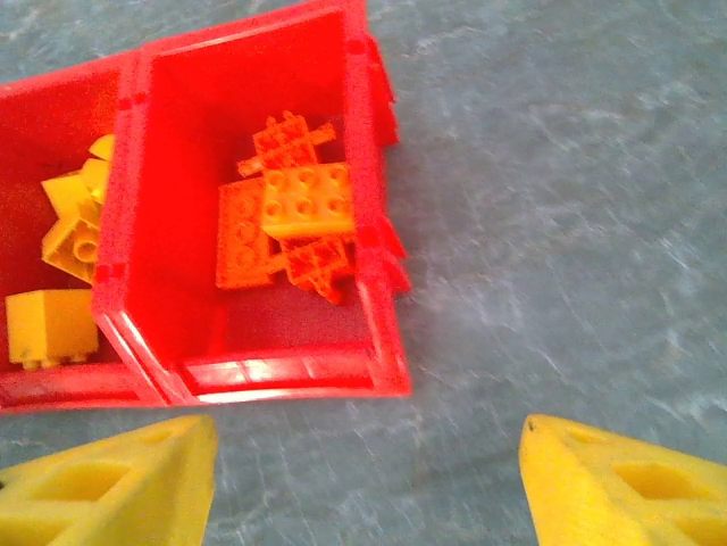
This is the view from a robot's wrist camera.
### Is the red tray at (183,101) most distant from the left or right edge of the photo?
Right.

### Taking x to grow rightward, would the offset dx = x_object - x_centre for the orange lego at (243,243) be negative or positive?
Negative.

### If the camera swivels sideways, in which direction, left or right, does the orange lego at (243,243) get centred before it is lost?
Left.

